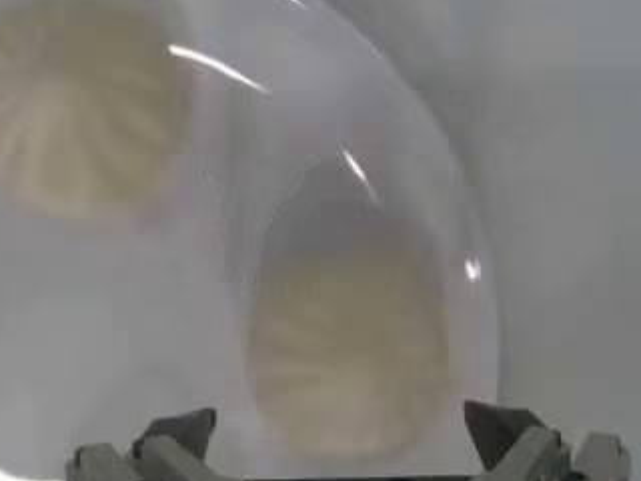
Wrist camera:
Query: What's the range from the camera to the point at 317,465? Roughly is fine. Use a full sentence.
Result: Looking through the camera, the point at 317,465 is about 11 inches away.
Query: distance from camera to the point at 577,103? Roughly is fine. Use a full sentence.
Result: The z-distance from the camera to the point at 577,103 is 12 inches.
Query: Find the distance between the point at 315,397 and the camera. Roughly is fine. Use a full sentence.
Result: The point at 315,397 appears at a camera distance of 11 inches.
Query: Given 4.5 inches, is the point at 135,5 nearer the camera than that? True or false?
Result: false
